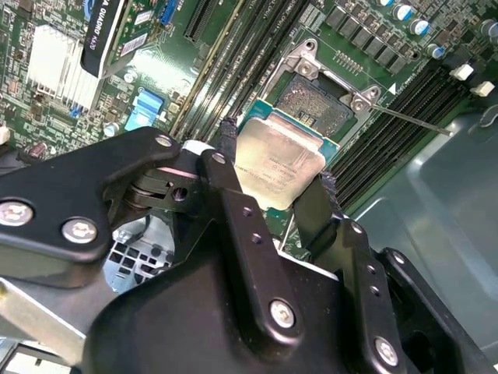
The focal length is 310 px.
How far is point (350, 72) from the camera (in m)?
0.21
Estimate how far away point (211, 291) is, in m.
0.07
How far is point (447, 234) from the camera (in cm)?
18.9
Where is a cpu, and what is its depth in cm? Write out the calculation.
Position in the image: (272, 149)
Opposite edges: (237, 136), (310, 183)
Size in pixels = √((310 − 237)² + (183 − 136)²) = 87 px
Physical size ≈ 4.2 cm
Distance = focal length × physical size / size in pixels = 310 × 4.2 / 87 = 15.0 cm
